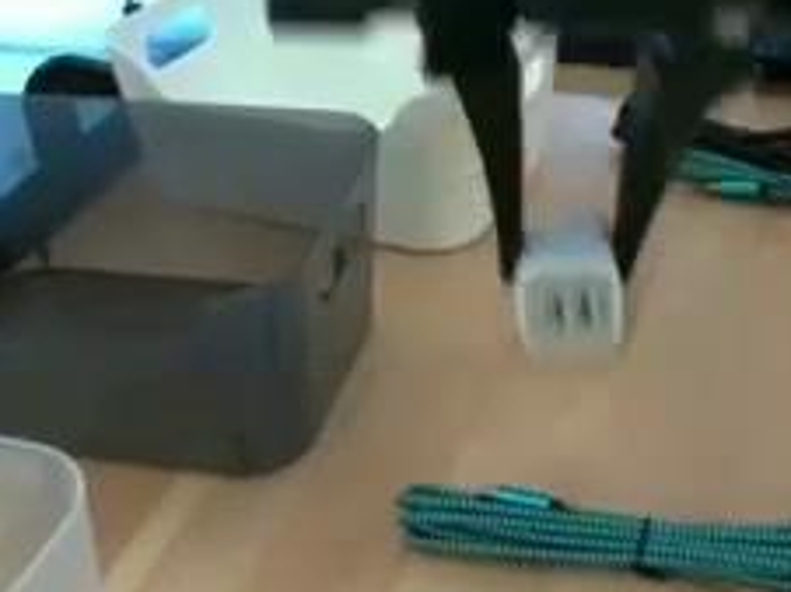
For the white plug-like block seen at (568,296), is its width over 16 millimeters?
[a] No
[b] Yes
b

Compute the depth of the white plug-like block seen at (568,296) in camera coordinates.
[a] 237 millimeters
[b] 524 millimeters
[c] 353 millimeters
c

